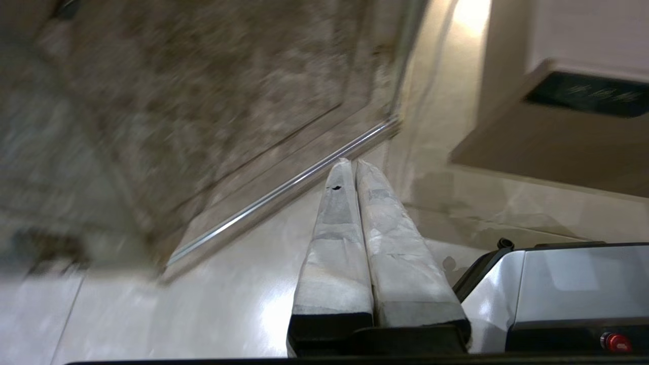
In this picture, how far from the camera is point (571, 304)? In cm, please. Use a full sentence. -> The depth of point (571, 304) is 41.0cm.
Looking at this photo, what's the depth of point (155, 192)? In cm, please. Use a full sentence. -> Measured from the camera, point (155, 192) is 70.3cm away.
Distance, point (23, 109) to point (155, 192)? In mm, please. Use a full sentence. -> Measured point to point, point (23, 109) and point (155, 192) are 395mm apart.
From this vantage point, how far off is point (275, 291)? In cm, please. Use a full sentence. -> Relative to the camera, point (275, 291) sits at a depth of 64.6cm.
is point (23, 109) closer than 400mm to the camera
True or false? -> false
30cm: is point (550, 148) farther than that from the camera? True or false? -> true
